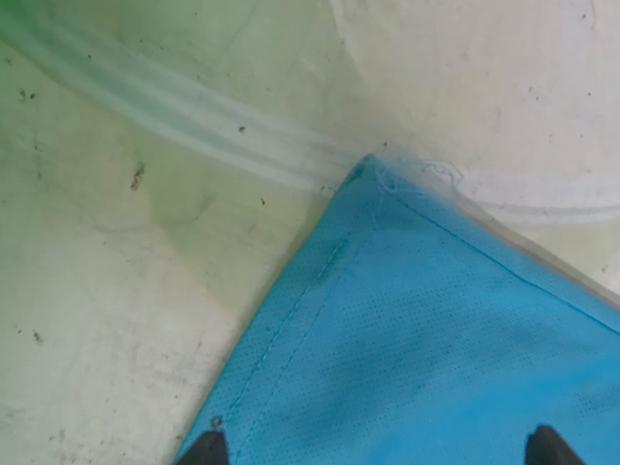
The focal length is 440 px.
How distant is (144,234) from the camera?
14.6 centimetres

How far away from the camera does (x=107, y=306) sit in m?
0.147

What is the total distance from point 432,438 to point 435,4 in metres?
0.139

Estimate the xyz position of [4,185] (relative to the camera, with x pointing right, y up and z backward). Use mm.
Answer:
(-86, 13, -143)

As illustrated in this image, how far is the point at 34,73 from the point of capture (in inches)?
5.55

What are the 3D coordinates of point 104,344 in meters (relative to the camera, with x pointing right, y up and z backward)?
(-0.060, -0.031, -0.148)

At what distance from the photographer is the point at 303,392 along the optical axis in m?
0.149

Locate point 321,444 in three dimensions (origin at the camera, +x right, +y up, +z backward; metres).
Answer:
(0.005, -0.065, -0.152)

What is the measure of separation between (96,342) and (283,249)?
61 millimetres

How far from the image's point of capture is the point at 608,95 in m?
0.146

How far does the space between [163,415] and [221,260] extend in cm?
4.8

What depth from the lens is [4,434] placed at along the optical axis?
0.492 feet

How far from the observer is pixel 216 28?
0.141m

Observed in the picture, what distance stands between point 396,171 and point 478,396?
0.080m

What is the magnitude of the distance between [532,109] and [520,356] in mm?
83

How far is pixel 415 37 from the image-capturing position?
143 millimetres

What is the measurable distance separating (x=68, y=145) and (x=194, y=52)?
4.5 cm

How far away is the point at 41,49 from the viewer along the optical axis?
0.140 metres
